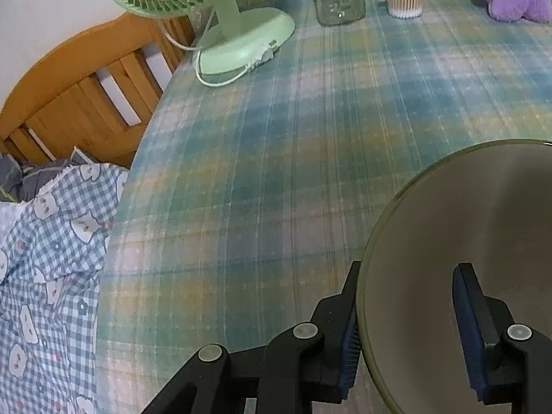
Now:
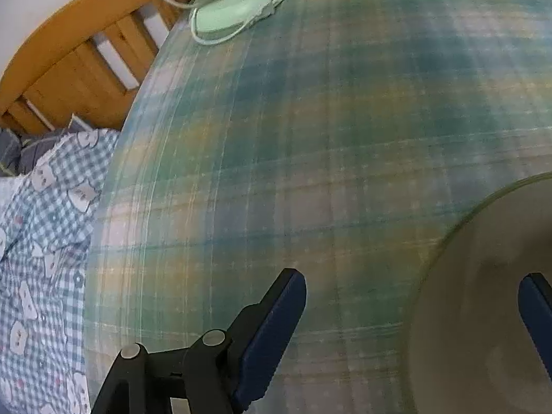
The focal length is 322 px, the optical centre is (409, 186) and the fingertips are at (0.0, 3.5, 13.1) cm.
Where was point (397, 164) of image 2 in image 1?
[389, 195]
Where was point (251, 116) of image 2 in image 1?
[257, 154]
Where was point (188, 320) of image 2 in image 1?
[203, 337]
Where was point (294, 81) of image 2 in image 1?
[295, 123]
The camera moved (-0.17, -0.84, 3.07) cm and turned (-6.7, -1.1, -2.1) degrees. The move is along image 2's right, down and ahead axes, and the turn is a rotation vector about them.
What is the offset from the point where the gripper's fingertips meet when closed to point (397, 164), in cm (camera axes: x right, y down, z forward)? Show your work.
In image 1: (389, 195)
Lens distortion: small
With the camera's turn undone = (389, 195) rotated by (6.7, 1.1, 2.1) degrees = (396, 157)
Disparity in y = 157 - 164 = -7 px, too small to triangulate
Depth ≈ 23.4 cm
Right of the camera = (x - centre x) * depth / focal length = (397 - 409) * 23.4 / 322 = -0.9 cm
Down from the camera = (y - centre y) * depth / focal length = (164 - 186) * 23.4 / 322 = -1.6 cm
Offset = (right, down, depth) - fingertips = (-0.9, -1.6, 23.4) - (0.0, 3.5, 13.1) = (-0.9, -5.1, 10.3) cm
Would the fingertips close on that exact spot? no
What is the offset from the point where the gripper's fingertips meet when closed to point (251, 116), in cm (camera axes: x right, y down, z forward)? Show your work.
In image 1: (257, 154)
Lens distortion: too large to triangulate
Depth ≈ 25.6 cm
Right of the camera ≈ -14.1 cm
Down from the camera ≈ -6.2 cm
Offset = (right, down, depth) - fingertips = (-14.1, -6.2, 25.6) - (0.0, 3.5, 13.1) = (-14.1, -9.7, 12.5) cm
Would the fingertips close on that exact spot? no
